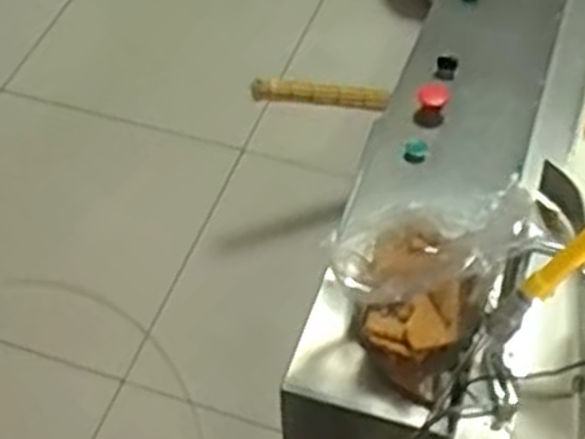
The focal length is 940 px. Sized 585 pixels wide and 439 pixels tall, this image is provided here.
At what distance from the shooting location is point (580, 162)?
3.189 ft

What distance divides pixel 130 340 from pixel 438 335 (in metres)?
0.841

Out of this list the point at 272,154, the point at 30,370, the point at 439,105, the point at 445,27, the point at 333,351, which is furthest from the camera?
the point at 272,154

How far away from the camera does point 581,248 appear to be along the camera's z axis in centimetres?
75.8

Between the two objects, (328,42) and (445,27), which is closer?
(445,27)

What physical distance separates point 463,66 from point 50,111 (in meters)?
1.052

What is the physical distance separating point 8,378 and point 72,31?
87.4 cm

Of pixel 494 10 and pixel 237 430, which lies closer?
pixel 494 10

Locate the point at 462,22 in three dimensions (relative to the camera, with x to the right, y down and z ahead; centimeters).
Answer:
(22.9, -26.5, 129.1)

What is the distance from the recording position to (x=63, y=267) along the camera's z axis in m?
2.059

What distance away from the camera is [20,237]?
1.988m

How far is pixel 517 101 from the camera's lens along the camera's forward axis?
47.81 inches

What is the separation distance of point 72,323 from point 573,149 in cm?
97.9

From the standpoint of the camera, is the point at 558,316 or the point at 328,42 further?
the point at 328,42

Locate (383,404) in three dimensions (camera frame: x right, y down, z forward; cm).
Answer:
(8.9, 18.2, 92.2)

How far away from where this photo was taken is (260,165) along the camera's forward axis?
1.893 meters

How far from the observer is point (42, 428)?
1554 mm

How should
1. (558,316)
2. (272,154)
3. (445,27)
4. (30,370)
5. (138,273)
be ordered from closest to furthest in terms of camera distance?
(558,316) < (445,27) < (30,370) < (272,154) < (138,273)

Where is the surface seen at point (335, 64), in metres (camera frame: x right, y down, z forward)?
(0.096, -0.347, 2.139)

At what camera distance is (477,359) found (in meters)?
0.825

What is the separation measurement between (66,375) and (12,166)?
549mm

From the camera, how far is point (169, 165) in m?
2.087

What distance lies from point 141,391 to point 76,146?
0.658 meters
